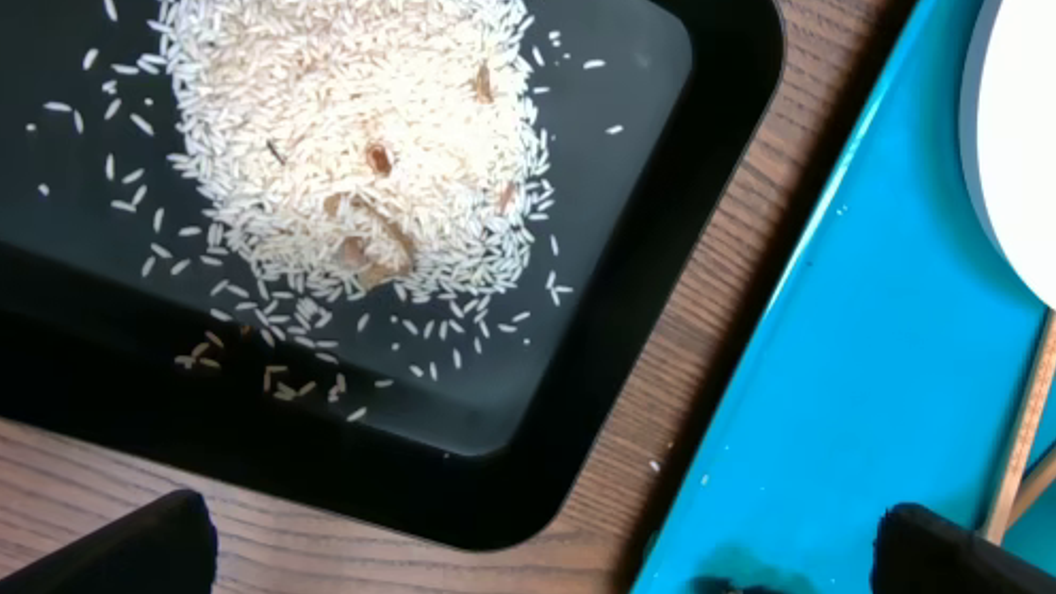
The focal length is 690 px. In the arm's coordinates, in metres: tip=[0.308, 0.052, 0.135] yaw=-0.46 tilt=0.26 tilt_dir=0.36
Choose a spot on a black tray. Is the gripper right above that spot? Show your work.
Black tray: at (26, 328)
Spot straight below the gripper: (469, 277)
Error right in the image ≈ -0.133 m
Error up in the image ≈ -0.011 m
Image right, in the arm's axes = (cos(yaw), sin(yaw)) = (cos(-0.46), sin(-0.46)) = (0.896, -0.444)
Image up, in the arm's axes = (-sin(yaw), cos(yaw)) = (0.444, 0.896)
Move = error right × image right + error up × image up = -0.133 × (0.896, -0.444) + (-0.011) × (0.444, 0.896) = (-0.124, 0.049) m
Target = tip + move = (0.308, 0.052) + (-0.124, 0.049) = (0.184, 0.101) m
Distance to move = √((-0.124)² + 0.049²) = 0.133 m
Lined up (within 0.02 m)? 0.133 ≥ 0.02, so no
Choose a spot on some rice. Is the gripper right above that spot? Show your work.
Rice: at (363, 158)
Spot straight below the gripper: (469, 277)
Error right in the image ≈ -0.032 m
Error up in the image ≈ 0.039 m
Image right, in the arm's axes = (cos(yaw), sin(yaw)) = (cos(-0.46), sin(-0.46)) = (0.896, -0.444)
Image up, in the arm's axes = (-sin(yaw), cos(yaw)) = (0.444, 0.896)
Move = error right × image right + error up × image up = -0.032 × (0.896, -0.444) + 0.039 × (0.444, 0.896) = (-0.011, 0.049) m
Target = tip + move = (0.308, 0.052) + (-0.011, 0.049) = (0.297, 0.101) m
Distance to move = √((-0.011)² + 0.049²) = 0.050 m
Lined up (within 0.02 m)? 0.050 ≥ 0.02, so no
